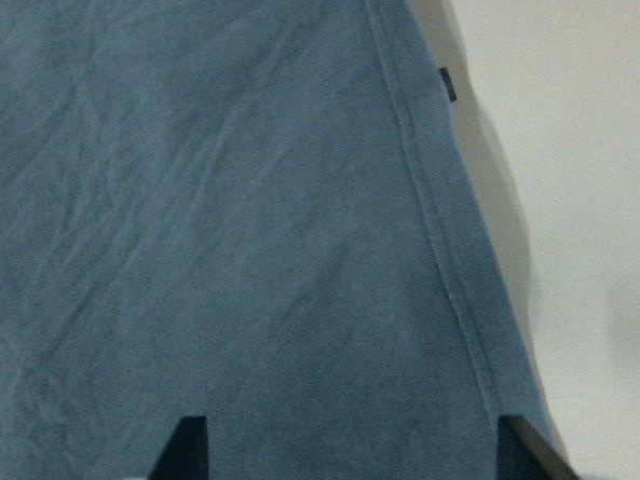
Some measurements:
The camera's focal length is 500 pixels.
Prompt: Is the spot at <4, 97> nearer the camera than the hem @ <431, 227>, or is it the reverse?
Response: hem @ <431, 227>

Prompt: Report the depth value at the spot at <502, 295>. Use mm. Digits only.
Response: 206

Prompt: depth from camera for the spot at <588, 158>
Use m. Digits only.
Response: 0.196

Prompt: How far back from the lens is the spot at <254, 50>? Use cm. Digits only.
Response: 26.8

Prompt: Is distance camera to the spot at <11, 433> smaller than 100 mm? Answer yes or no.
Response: No

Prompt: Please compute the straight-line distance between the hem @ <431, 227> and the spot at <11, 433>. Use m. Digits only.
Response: 0.269

